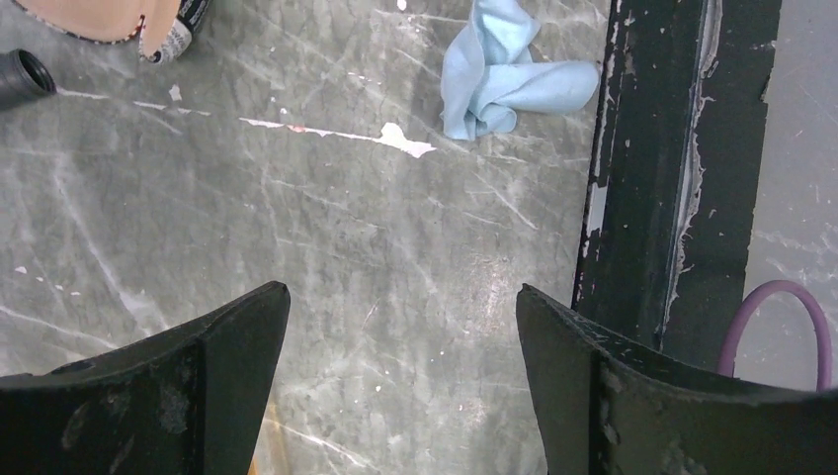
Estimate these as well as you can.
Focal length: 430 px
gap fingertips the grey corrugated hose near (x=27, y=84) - 9 in
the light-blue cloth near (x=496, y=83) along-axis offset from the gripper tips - 5 in
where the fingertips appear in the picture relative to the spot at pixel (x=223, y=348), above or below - Above
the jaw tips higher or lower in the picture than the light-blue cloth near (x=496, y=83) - Lower
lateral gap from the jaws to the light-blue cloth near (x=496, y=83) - Right 2 in
